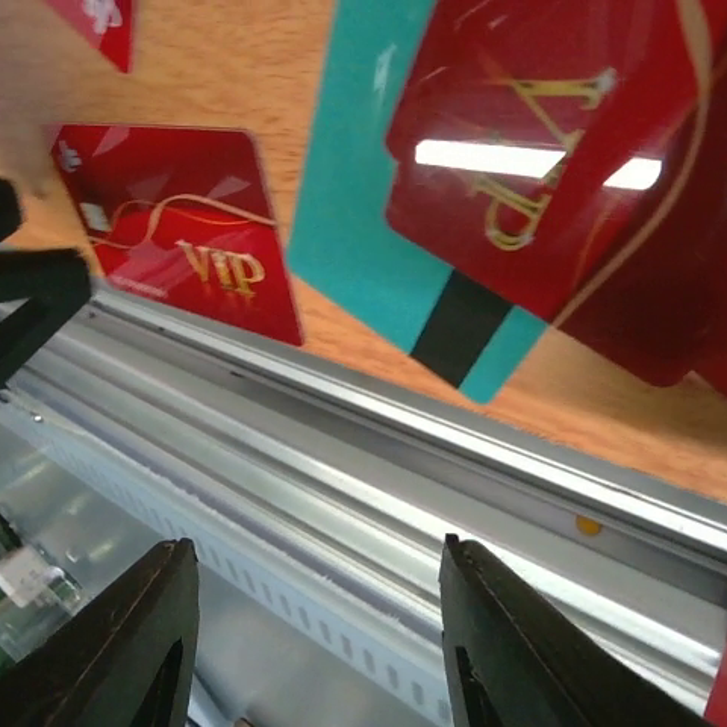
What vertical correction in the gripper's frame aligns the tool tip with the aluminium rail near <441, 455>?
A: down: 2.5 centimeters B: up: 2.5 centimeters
A

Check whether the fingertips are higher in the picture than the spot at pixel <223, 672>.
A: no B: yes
B

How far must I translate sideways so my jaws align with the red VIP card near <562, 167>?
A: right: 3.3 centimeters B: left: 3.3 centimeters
A

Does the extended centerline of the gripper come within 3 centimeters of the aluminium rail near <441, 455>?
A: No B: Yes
A

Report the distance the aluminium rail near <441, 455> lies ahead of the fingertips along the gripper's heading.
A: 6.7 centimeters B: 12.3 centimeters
A

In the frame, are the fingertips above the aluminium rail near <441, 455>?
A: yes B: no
B

